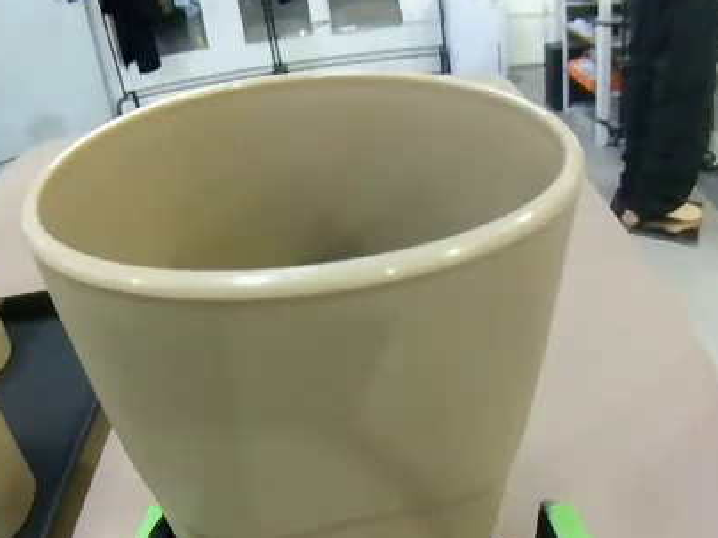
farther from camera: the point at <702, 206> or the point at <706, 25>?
The point at <702, 206>
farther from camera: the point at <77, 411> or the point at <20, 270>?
The point at <20, 270>
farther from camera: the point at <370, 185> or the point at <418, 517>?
The point at <370, 185>
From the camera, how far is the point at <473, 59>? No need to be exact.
Approx. 3599 mm
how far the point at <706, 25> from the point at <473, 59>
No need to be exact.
Approx. 2070 mm
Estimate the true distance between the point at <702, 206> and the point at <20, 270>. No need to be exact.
Approx. 2198 mm
